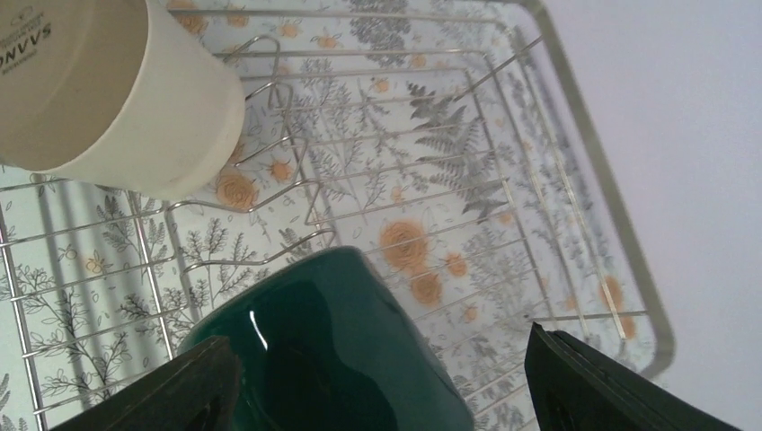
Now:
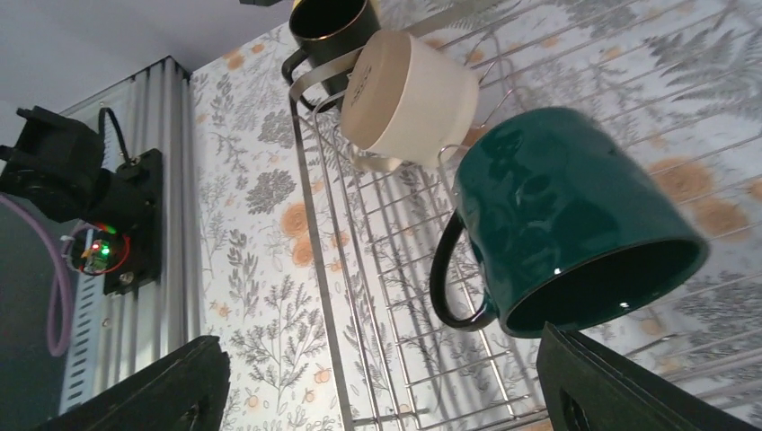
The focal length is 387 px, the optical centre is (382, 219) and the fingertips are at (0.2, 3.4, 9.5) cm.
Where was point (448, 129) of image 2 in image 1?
[193, 166]
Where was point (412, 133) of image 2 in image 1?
[128, 163]
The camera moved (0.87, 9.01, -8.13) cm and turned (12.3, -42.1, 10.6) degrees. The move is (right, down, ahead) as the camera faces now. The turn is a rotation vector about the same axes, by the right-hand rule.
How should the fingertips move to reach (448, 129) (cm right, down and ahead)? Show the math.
In image 1: (193, 166)
Lens distortion: small
Without the rotation = (193, 166) rotated by (-12.3, 42.1, -10.6) degrees = (495, 260)
Parallax in y = 260 − 129 = 131 px
Pixels from centre = 260 − 219 = 41 px
Depth = (focal length × move down − pixels from centre × move ahead) ÷ parallax = (387 × 9.01 − 41 × (-8.13)) ÷ 131 = (3486.87 − (-333.33)) ÷ 131 = 3820.2 ÷ 131 = 29.2 cm
Right of the camera = (x − centre x) × depth ÷ focal length = (448 − 382) × 29.2 ÷ 387 = 5.0 cm
Down from the camera = (y − centre y) × depth ÷ focal length = (129 − 219) × 29.2 ÷ 387 = -6.8 cm
From the fingertips = (right, down, depth) − fingertips = (5.0, -6.8, 29.2) − (0.2, 3.4, 9.5) = (4.8, -10.2, 19.7) cm
Would the fingertips close on that exact spot? no
